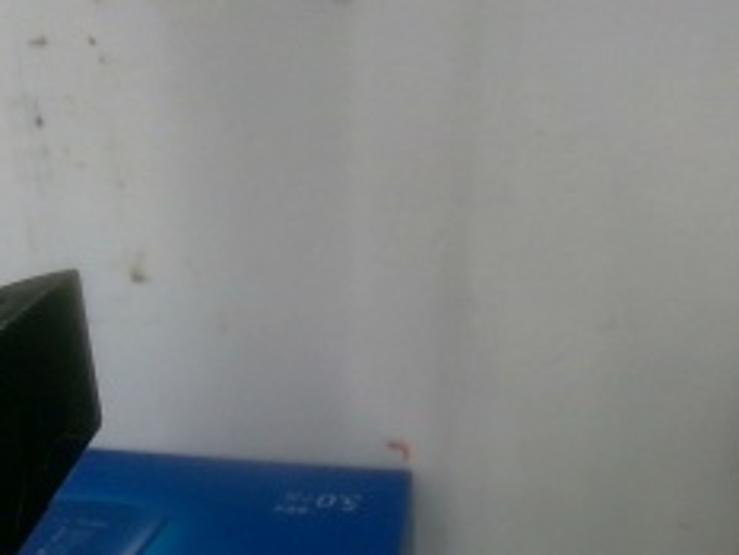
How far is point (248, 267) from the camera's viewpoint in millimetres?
289

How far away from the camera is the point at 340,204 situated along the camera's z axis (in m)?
0.28

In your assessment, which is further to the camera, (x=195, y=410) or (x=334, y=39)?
(x=195, y=410)

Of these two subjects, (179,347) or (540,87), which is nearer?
(540,87)

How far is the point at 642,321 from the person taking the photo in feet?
0.90

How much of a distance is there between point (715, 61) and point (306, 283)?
0.575ft

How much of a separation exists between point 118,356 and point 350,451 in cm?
11.2

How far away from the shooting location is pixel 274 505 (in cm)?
27.7

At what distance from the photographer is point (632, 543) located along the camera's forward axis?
0.30 m

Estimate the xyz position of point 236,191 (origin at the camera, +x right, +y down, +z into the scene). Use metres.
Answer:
(-0.055, -0.035, 0.282)

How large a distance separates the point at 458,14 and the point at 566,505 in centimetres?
20.8

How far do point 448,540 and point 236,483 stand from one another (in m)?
0.10

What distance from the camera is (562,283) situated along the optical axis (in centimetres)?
27.4

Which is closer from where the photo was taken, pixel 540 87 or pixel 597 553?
pixel 540 87

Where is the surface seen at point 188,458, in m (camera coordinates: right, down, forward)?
(-0.083, 0.083, 0.315)

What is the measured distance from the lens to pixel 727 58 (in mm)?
245

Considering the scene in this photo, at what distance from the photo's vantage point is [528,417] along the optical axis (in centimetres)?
29.0
